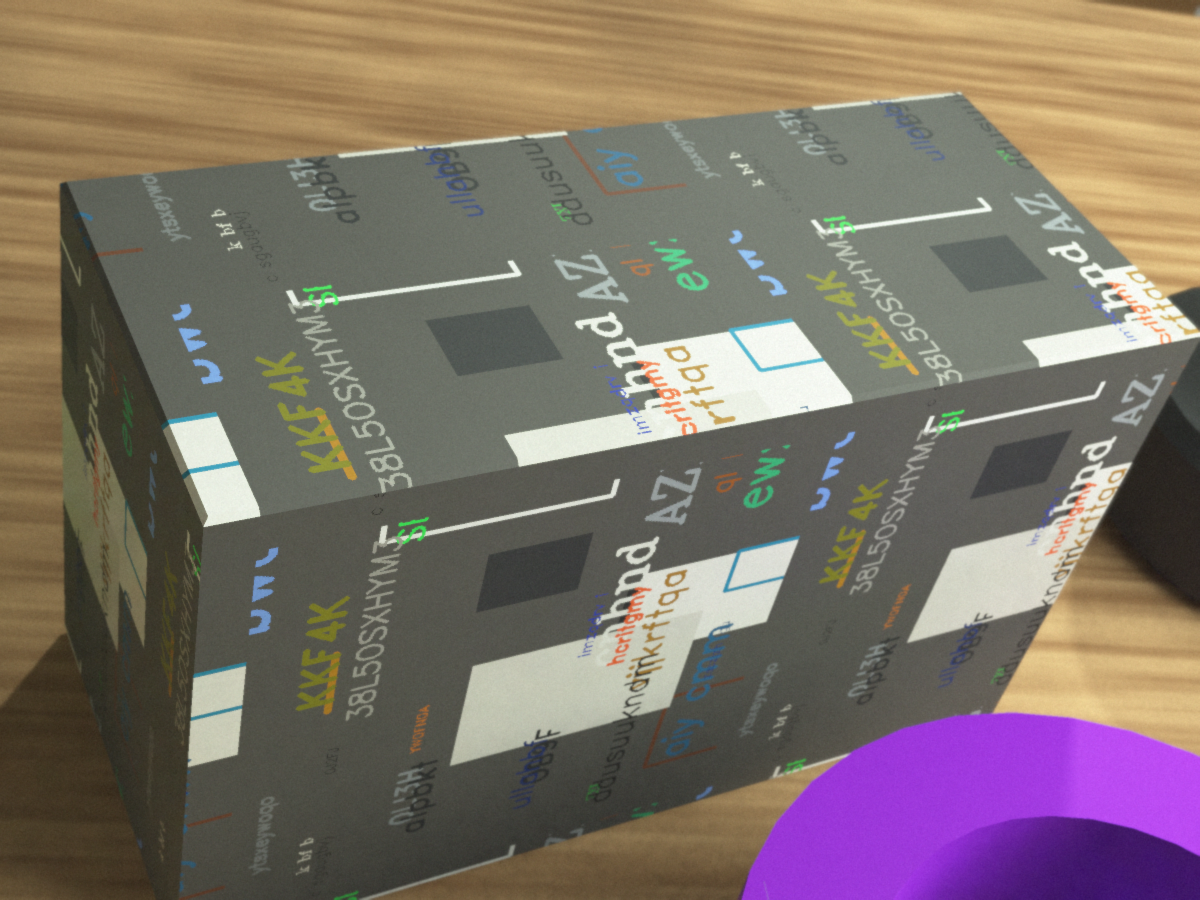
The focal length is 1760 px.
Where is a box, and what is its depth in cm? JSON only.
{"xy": [570, 473], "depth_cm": 23.3}
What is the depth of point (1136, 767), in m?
0.277
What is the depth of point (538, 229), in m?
0.264
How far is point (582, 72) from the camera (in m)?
0.491
